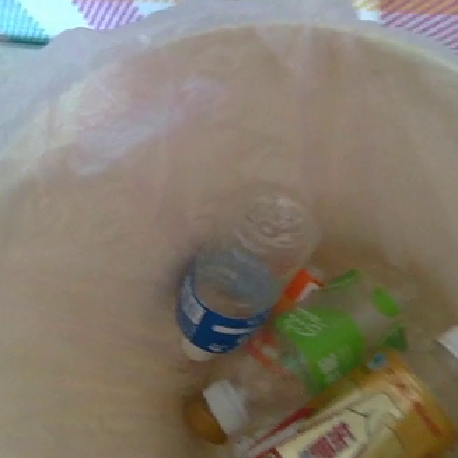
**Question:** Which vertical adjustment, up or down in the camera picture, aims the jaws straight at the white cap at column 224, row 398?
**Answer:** Down.

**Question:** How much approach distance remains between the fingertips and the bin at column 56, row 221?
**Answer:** 6.8 in.

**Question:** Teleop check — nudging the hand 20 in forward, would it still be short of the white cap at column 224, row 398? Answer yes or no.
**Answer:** No.

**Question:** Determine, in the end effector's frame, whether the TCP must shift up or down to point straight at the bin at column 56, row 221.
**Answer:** Down.

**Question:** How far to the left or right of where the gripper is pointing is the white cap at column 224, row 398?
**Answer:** Right 0.3 in.

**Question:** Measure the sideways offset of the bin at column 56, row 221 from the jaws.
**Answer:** Left 3.2 in.

